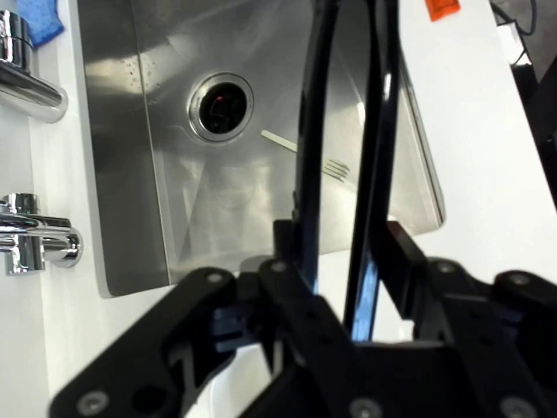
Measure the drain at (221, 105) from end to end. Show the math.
Real size ≈ 11.8 cm
Edge pixels: (205, 139), (236, 75)
Apparent size = sqrt((236 - 205)^2 + (139 - 75)^2) = 71 px
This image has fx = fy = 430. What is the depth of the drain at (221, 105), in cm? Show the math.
Depth = focal length * real size / apparent size = 430 * 11.8 / 71 = 71.5 cm
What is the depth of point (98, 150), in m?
0.61
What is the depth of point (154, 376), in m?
0.09
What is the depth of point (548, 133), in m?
0.85
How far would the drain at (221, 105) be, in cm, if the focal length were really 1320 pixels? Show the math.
Depth = focal length * real size / apparent size = 1320 * 11.8 / 71 = 219.4 cm
